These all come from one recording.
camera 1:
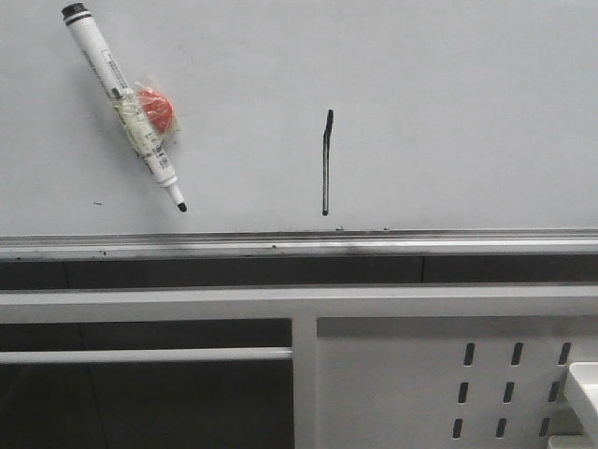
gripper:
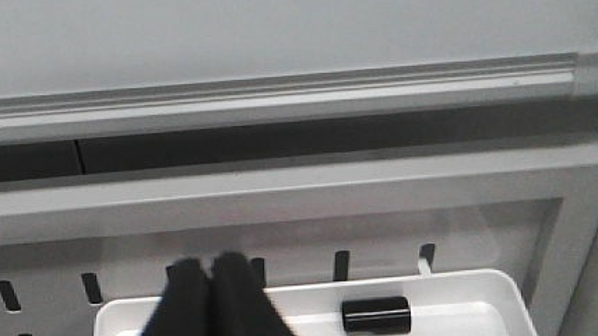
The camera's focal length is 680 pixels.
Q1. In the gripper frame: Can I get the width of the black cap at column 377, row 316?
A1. roughly 2.0 centimeters

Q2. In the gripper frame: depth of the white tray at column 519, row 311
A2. roughly 36.2 centimeters

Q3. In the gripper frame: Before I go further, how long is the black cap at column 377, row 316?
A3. roughly 3.7 centimeters

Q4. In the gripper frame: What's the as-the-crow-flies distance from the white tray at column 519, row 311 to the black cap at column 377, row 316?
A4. roughly 7.4 centimeters

